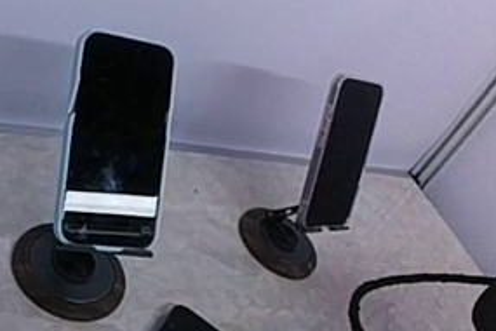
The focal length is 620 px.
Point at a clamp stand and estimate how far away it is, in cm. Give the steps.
Pixel: (73, 283)
Opposite edges: (12, 251), (121, 302)
Span in the image = sqrt((121 - 12)**2 + (302 - 251)**2) = 120 px
Actual span ~ 9.4 cm
Depth = focal length * actual span / span in the image = 620 * 9.4 / 120 = 48.6 cm
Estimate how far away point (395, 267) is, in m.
0.726
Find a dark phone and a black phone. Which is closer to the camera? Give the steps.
Dark phone: pixel (345, 135), depth ~ 55.5 cm
Black phone: pixel (117, 129), depth ~ 41.8 cm
Depths: 41.8 < 55.5
Closer: black phone
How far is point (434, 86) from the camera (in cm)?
84.0
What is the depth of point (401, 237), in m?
0.783
